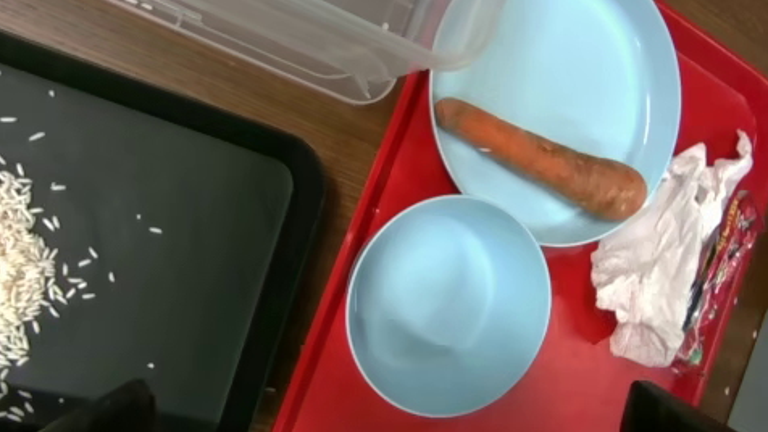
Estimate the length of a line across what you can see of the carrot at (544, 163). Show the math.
Real size ~ 13.6 cm
Edge pixels: (439, 123), (643, 202)
Size in pixels = sqrt((643 - 439)**2 + (202 - 123)**2) = 219 px
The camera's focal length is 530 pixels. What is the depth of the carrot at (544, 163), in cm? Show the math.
Depth = focal length * real size / size in pixels = 530 * 13.6 / 219 = 32.9 cm
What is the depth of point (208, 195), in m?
0.277
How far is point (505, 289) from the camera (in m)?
0.314
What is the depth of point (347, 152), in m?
0.302
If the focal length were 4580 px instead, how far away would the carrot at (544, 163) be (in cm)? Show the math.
Depth = focal length * real size / size in pixels = 4580 * 13.6 / 219 = 284.4 cm
